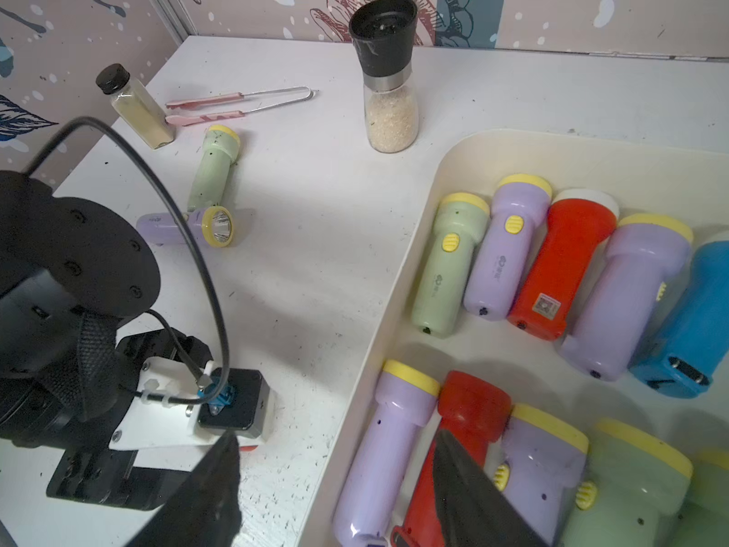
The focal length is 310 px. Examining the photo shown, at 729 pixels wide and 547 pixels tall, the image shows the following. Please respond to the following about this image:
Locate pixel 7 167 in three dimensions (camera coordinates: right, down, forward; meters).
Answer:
(-0.602, -0.165, 0.458)

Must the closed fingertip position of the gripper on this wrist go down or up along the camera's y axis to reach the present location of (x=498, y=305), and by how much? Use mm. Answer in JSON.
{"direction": "up", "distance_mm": 27}

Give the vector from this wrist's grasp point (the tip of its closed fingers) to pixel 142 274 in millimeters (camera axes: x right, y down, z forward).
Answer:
(-106, -49, 52)

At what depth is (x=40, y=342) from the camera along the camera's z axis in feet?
0.383

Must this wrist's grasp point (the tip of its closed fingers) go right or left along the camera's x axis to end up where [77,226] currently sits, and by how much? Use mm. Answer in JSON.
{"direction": "left", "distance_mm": 120}

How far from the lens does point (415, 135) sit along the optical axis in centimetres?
37.4

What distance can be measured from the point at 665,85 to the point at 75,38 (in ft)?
2.827

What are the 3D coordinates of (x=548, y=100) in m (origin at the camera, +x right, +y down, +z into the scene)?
(0.211, -0.187, 0.377)

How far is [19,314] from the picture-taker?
108mm

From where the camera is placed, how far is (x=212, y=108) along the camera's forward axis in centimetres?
45.1

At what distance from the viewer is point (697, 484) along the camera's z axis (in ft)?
0.665

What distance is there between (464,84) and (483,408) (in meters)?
0.370

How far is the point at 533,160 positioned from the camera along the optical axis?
27.9 cm

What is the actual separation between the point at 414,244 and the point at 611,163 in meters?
0.163

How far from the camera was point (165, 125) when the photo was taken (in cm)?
45.1

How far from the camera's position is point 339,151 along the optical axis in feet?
1.311

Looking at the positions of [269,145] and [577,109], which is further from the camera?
[269,145]

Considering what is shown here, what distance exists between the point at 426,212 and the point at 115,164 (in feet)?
1.741

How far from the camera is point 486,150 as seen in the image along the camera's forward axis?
28.3cm

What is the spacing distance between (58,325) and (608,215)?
1.159ft

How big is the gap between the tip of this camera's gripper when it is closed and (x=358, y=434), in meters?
0.147

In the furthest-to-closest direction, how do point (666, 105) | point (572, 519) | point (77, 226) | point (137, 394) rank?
point (666, 105) > point (572, 519) > point (137, 394) > point (77, 226)

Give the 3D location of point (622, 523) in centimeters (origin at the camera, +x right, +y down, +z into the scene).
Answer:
(14.3, 13.1, 18.9)

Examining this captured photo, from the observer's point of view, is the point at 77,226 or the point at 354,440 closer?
the point at 77,226

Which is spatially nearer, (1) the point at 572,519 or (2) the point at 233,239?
(1) the point at 572,519

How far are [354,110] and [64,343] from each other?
40.3cm

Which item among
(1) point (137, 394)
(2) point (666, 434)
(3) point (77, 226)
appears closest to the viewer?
(3) point (77, 226)
